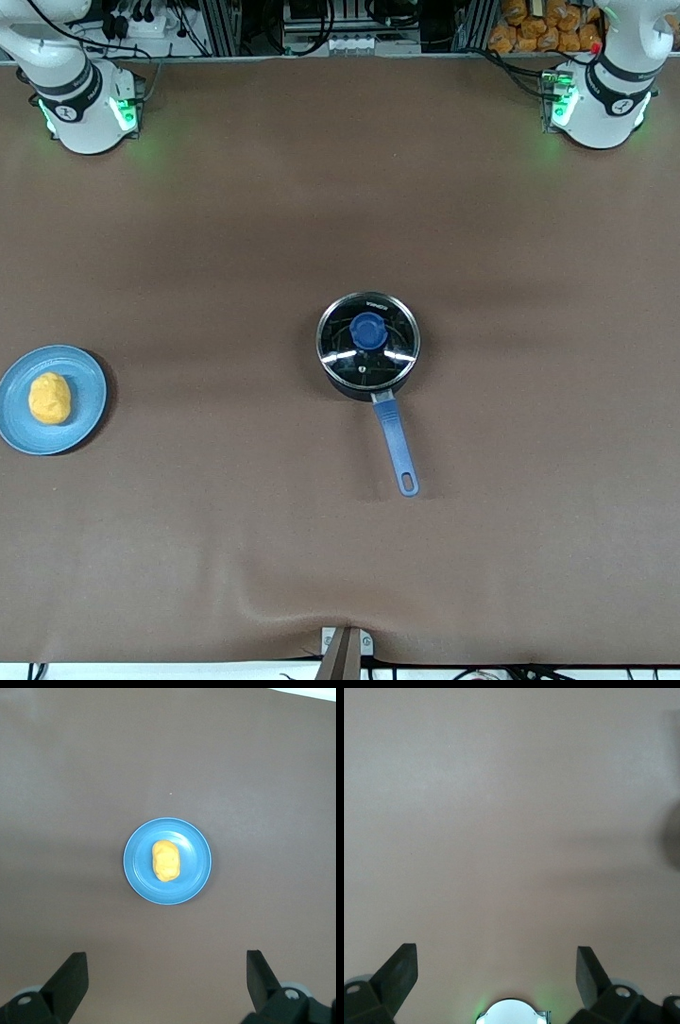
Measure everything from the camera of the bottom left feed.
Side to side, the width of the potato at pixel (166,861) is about 0.06 m.
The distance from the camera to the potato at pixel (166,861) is 0.58 m.
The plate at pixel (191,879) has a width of 0.20 m.
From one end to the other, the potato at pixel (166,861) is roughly 0.09 m.
